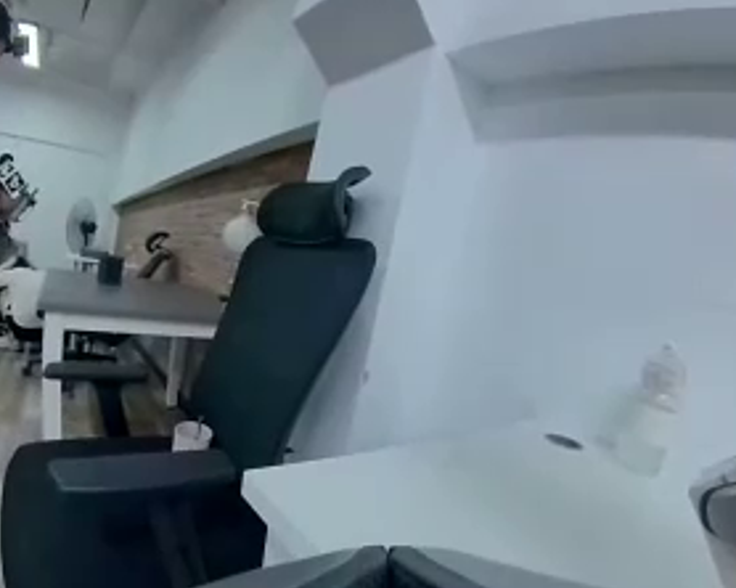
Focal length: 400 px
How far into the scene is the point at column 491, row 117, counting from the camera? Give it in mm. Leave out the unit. 883
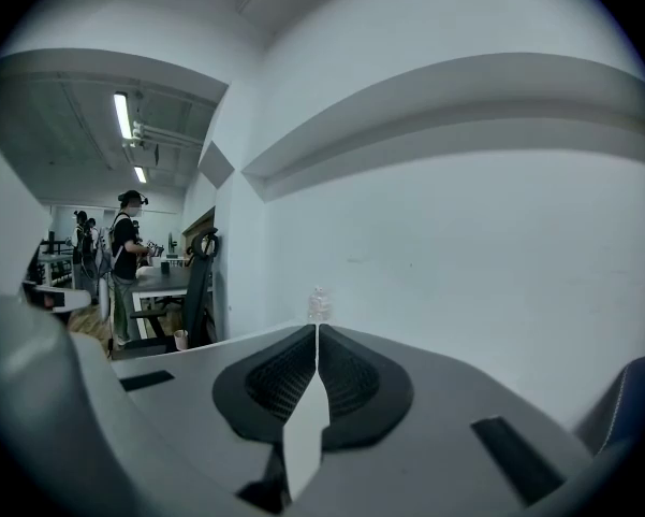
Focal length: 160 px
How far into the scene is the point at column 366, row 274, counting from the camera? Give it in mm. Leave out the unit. 469
